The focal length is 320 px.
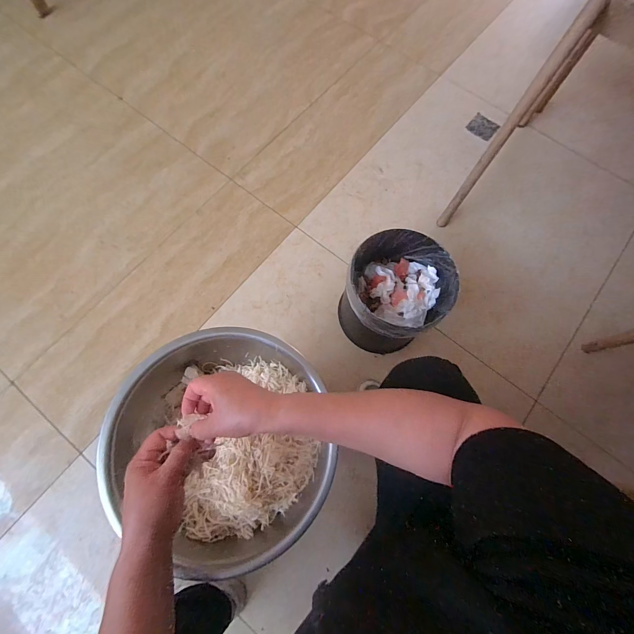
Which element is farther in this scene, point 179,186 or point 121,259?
point 179,186

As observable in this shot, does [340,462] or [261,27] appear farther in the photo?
[261,27]

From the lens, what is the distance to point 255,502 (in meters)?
0.472

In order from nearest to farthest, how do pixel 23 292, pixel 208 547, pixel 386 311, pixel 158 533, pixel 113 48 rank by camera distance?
pixel 158 533
pixel 208 547
pixel 386 311
pixel 23 292
pixel 113 48

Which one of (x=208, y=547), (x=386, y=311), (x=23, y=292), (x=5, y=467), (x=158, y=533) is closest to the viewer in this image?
(x=158, y=533)

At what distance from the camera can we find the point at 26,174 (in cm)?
101.1

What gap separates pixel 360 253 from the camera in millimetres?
680

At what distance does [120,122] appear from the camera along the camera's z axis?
3.465ft

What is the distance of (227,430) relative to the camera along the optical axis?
1.112ft

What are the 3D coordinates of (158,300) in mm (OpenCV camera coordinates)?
(-440, -46, 880)

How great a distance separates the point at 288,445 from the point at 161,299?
601 mm

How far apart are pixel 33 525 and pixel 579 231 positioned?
5.546 feet

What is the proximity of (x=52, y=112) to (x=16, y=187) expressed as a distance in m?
0.294

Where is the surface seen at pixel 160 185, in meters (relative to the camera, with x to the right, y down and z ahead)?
(-0.488, -0.412, 0.986)

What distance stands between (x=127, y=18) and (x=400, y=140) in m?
1.189

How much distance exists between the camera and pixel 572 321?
89.9 cm

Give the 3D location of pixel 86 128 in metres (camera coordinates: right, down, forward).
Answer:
(-0.768, -0.628, 1.054)

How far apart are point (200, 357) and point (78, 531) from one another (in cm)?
57.3

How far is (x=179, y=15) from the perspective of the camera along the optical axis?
1229 mm

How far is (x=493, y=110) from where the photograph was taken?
1.106 m

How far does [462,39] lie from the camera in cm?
121.4

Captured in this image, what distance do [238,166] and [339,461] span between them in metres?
0.929

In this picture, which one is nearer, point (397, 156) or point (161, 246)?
point (161, 246)
